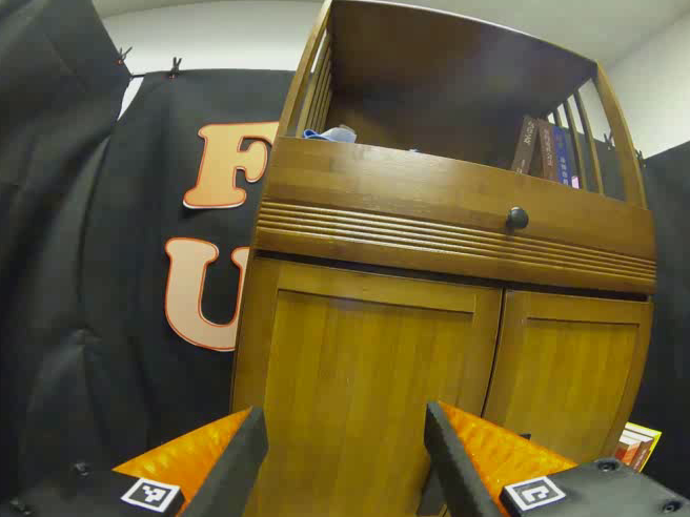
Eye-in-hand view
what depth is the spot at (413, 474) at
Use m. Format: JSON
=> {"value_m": 0.339}
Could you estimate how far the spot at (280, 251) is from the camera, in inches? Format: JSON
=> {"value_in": 14.2}
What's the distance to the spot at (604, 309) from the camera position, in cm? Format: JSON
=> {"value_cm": 32.2}
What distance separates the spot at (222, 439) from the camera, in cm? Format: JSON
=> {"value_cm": 10.7}
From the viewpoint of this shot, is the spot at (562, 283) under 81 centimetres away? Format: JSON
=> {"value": true}
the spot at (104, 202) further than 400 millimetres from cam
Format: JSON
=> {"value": true}
